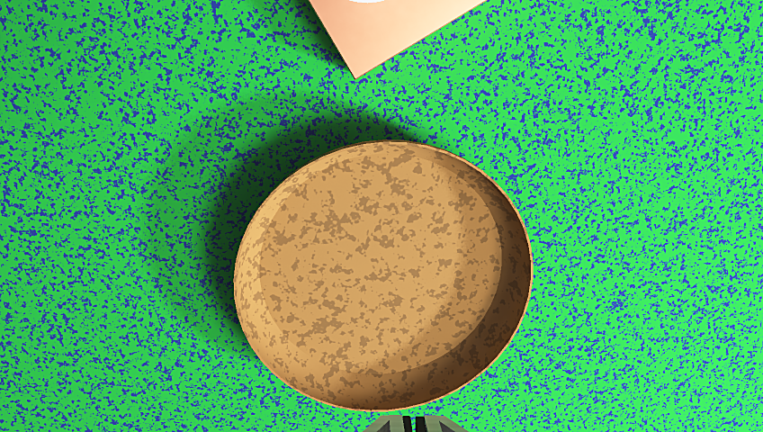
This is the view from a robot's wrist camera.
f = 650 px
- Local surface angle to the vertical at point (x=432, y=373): 40°
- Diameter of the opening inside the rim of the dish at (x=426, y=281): 133mm
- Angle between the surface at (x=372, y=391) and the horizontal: 57°
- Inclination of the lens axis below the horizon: 68°
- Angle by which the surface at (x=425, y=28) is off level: 0°
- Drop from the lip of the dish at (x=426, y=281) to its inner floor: 17mm
